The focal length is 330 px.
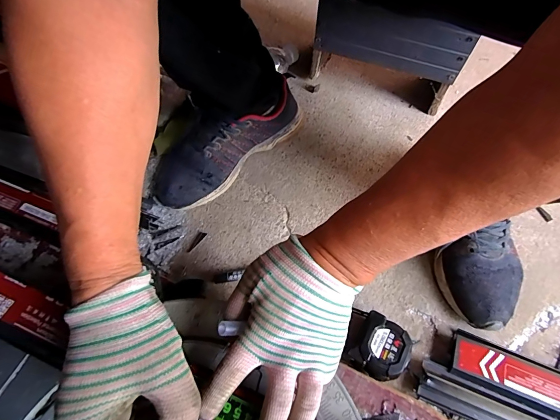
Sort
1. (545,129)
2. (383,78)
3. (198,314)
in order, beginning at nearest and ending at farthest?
(545,129) < (198,314) < (383,78)

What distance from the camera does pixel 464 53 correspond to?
0.501 m

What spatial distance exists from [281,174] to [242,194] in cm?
7.6

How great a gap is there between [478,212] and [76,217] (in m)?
0.273

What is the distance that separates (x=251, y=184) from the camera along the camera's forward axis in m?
0.544

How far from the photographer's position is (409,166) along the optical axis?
0.243m

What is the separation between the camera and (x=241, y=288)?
0.298 m

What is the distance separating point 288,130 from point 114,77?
1.189ft

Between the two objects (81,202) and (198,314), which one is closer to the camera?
(81,202)

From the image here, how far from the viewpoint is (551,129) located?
0.173m

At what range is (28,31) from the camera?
211 mm

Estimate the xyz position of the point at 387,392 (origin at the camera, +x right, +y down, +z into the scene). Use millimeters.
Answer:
(125, 210, 364)

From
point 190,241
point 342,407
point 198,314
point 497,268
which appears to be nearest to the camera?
point 342,407

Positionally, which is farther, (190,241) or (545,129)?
(190,241)

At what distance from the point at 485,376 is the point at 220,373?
32.5cm

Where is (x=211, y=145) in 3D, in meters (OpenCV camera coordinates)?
(-0.100, -0.094, 0.489)

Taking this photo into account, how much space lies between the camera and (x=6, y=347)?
0.322 metres

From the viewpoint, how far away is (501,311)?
40.2cm

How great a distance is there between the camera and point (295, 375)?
0.862 ft

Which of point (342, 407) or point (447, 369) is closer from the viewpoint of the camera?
point (342, 407)

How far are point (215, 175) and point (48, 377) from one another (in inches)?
12.17

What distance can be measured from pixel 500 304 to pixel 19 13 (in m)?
0.539

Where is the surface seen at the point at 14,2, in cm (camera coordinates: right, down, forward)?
(-16.1, -12.6, 21.1)
